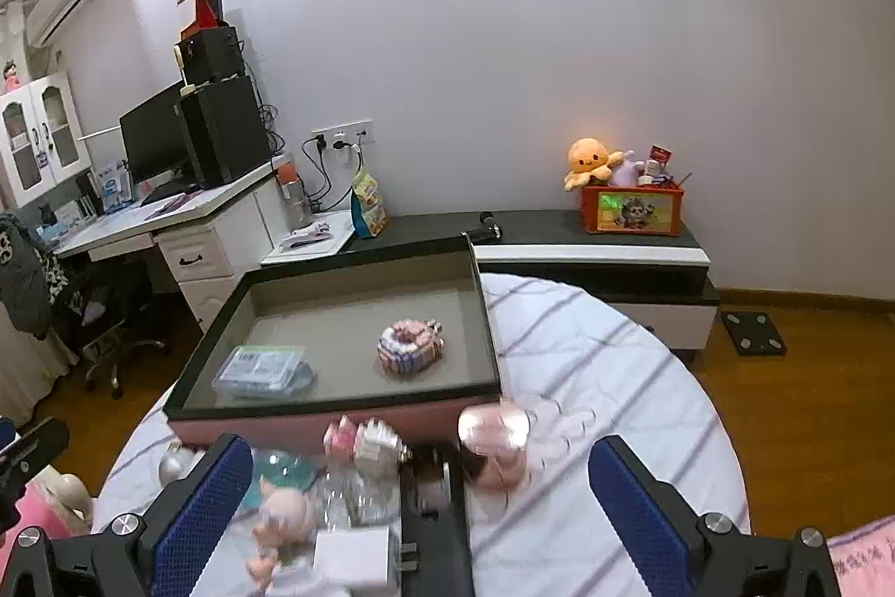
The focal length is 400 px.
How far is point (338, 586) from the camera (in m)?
0.192
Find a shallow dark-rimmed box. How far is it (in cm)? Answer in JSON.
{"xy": [210, 334], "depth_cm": 37.6}
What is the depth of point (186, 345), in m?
1.789
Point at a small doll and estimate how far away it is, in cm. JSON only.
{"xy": [282, 520], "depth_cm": 22.1}
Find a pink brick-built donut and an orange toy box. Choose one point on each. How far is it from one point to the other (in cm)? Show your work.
Pink brick-built donut: pixel (409, 347), depth: about 34.7 cm
Orange toy box: pixel (631, 206), depth: about 106.9 cm
Difference in the image plane: about 75.9 cm
Depth difference = 106.9 - 34.7 = 72.2 cm
Straight-line distance = sqrt(difference in the image plane^2 + depth difference^2) = sqrt(75.9^2 + 72.2^2) = 104.8 cm
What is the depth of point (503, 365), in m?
0.346
